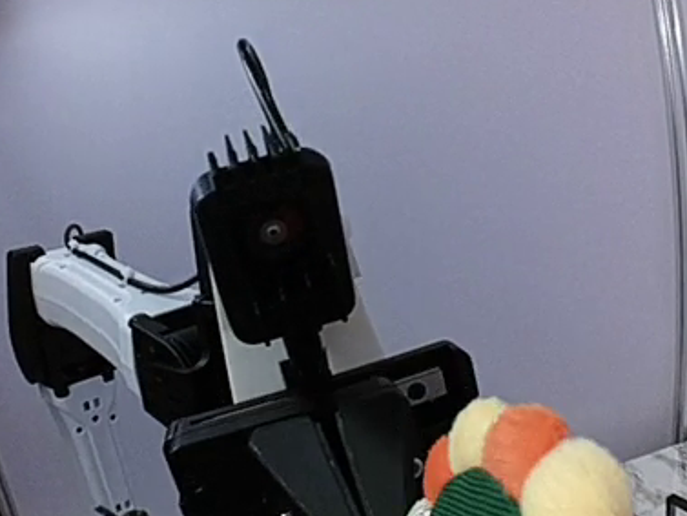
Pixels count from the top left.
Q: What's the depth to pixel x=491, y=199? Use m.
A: 0.777 m
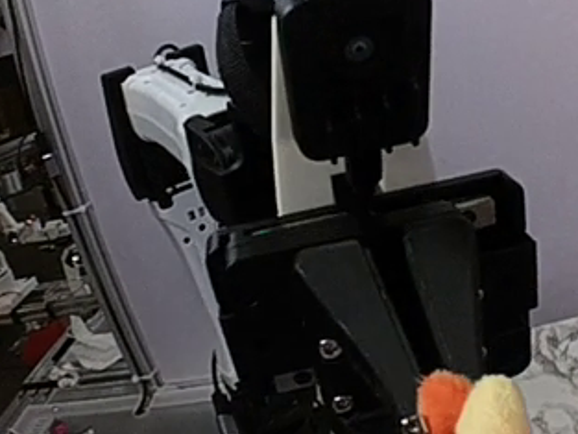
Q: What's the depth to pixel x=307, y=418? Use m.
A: 0.646 m
